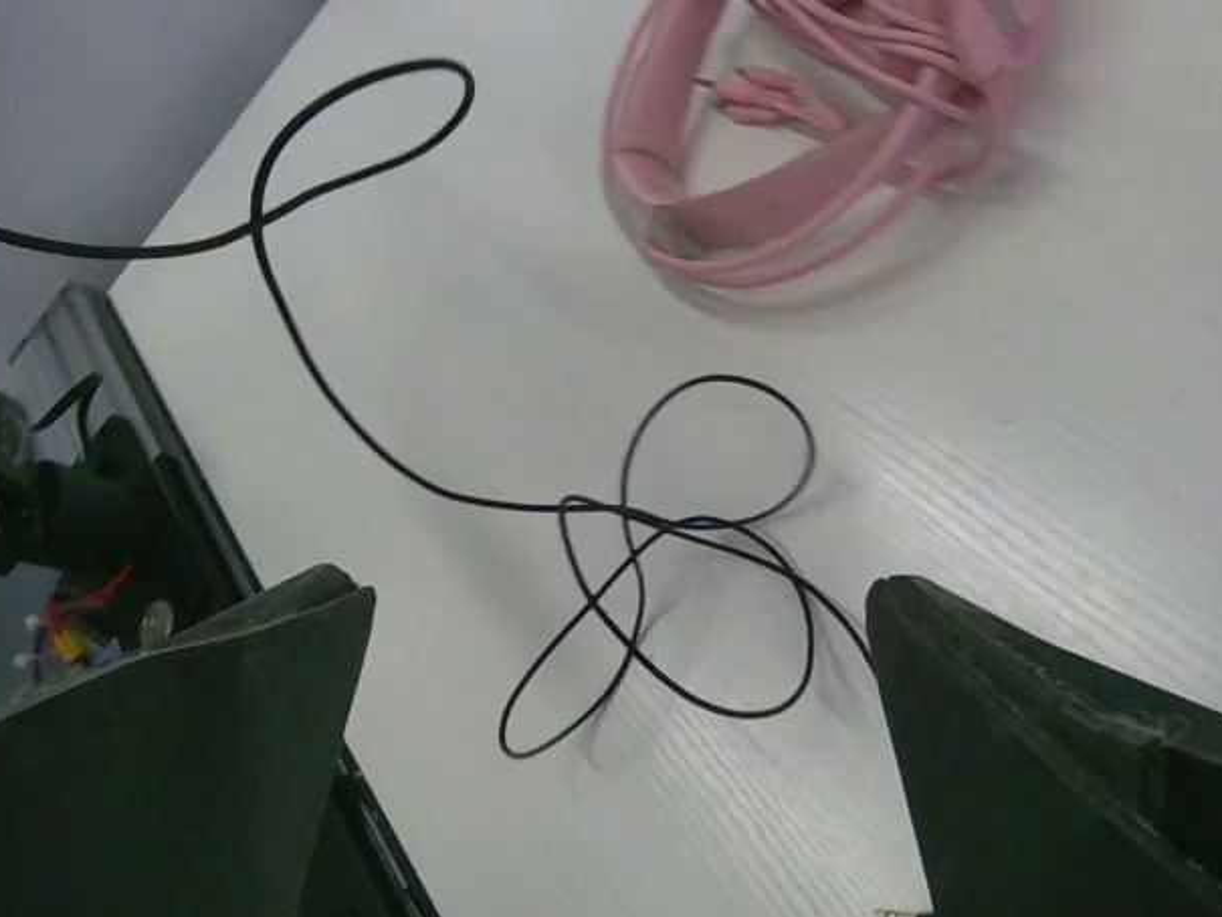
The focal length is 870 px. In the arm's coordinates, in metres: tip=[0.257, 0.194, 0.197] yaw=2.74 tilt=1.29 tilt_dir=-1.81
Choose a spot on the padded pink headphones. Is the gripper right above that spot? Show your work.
Padded pink headphones: at (936, 51)
Going straight down, the gripper lands at: (889, 710)
Offset right in the picture ~ 0.055 m
Offset up in the picture ~ 0.213 m
Picture right, in the arm's axes = (cos(yaw), sin(yaw)) = (cos(2.74), sin(2.74)) = (-0.920, 0.391)
Picture up, in the arm's axes = (-sin(yaw), cos(yaw)) = (-0.391, -0.920)
Move = offset right * picture right + offset up * picture up = 0.055 * (-0.920, 0.391) + 0.213 * (-0.391, -0.920) = (-0.134, -0.174) m
New position = tip + move = (0.257, 0.194) + (-0.134, -0.174) = (0.123, 0.020) m
Length of the move = sqrt((-0.134)**2 + (-0.174)**2) = 0.220 m
Lined up (within 0.02 m)? 0.220 >= 0.02, so no
